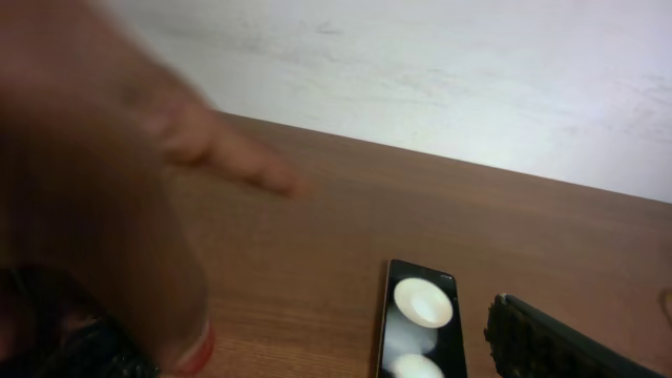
axial distance tip to the phone at (x=421, y=348): 125 millimetres
the phone at (x=421, y=348) L-R distance from jaws: 71 millimetres to the right
